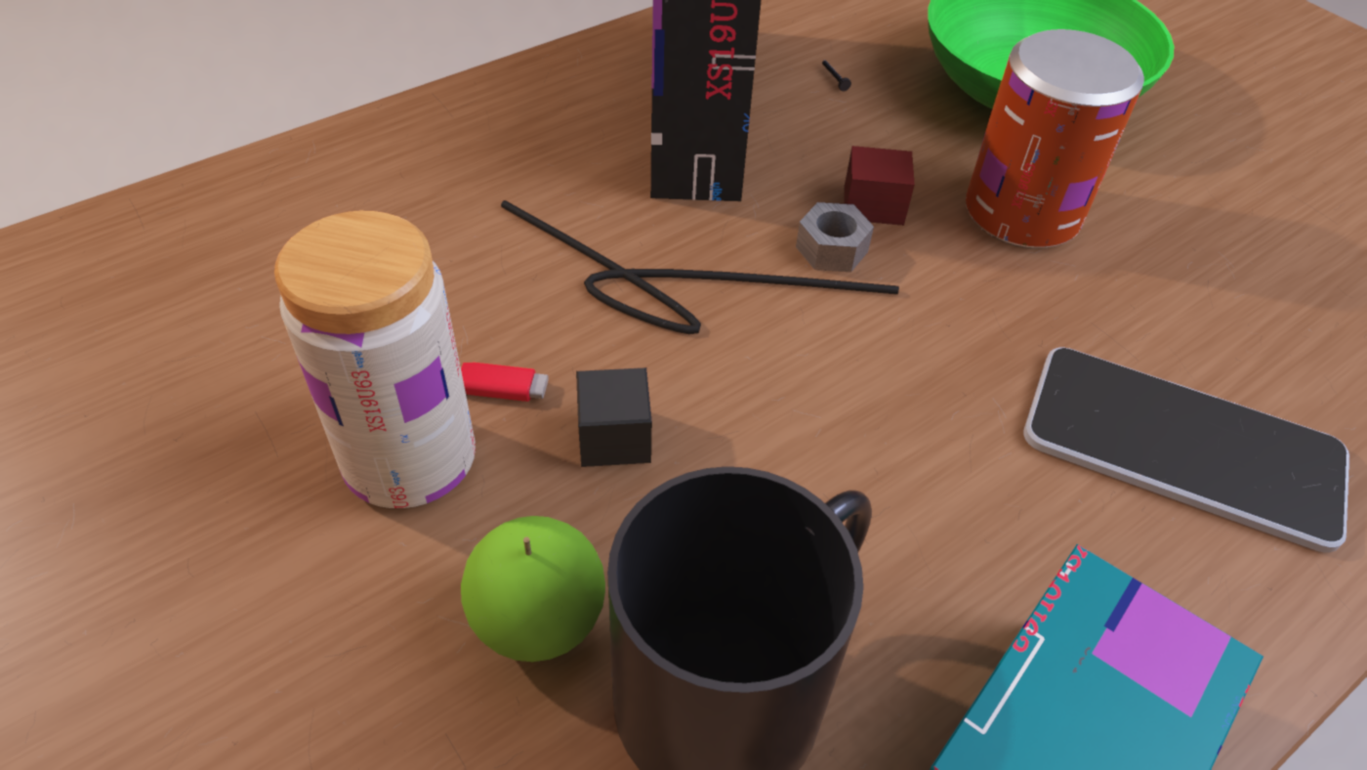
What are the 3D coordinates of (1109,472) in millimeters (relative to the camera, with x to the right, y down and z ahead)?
(216, 44, 511)

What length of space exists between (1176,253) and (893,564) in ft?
1.01

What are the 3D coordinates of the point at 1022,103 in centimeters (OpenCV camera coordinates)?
(18.9, -15.7, 56.4)

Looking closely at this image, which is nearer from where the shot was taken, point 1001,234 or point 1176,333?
point 1176,333

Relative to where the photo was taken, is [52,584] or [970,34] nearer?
[52,584]

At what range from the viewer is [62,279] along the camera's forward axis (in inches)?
22.86

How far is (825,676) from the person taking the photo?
339mm

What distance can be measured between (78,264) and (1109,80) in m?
0.59

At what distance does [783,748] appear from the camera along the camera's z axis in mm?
370

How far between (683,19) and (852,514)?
304mm

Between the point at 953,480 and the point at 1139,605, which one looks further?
the point at 953,480

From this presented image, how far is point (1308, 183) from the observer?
681 millimetres

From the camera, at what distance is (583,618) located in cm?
41.3

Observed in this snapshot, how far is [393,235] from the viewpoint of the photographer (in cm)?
41.2

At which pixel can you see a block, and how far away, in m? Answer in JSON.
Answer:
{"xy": [880, 184], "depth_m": 0.616}

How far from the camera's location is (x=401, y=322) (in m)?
0.40

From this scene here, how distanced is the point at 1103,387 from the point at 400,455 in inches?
14.37

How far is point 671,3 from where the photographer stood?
0.55 m
